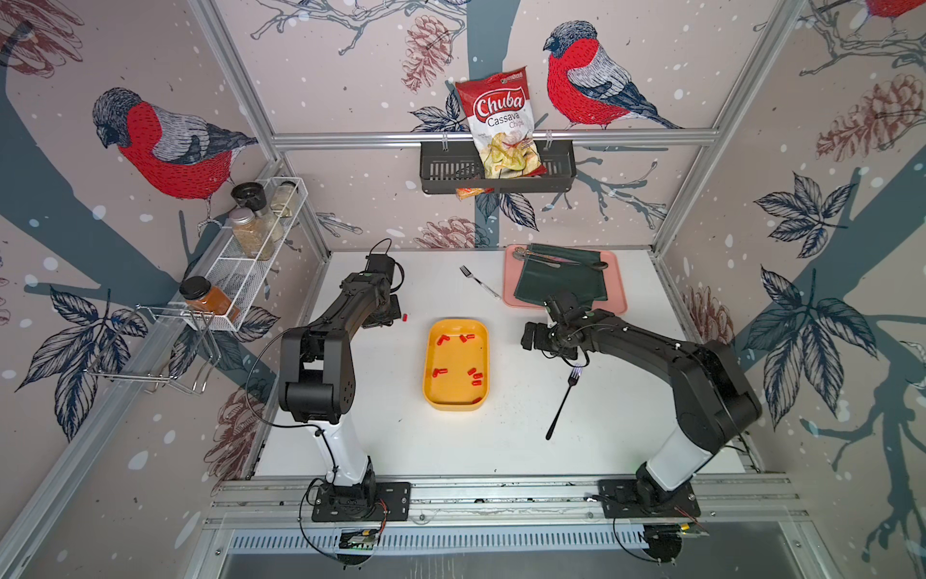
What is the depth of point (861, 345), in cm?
62.2
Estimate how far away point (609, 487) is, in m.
0.757
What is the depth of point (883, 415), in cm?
59.4
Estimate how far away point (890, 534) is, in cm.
59.0
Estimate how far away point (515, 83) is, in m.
0.845
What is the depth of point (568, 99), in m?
0.911
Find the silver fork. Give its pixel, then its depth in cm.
(496, 295), 110.1 cm
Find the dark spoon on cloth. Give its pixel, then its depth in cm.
(523, 253), 120.7 cm
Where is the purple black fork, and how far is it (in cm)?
(575, 374), 92.8 cm
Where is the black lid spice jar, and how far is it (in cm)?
(251, 194), 74.8 cm
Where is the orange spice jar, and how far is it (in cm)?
(197, 291), 59.5 cm
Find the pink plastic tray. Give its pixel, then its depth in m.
(513, 267), 1.179 m
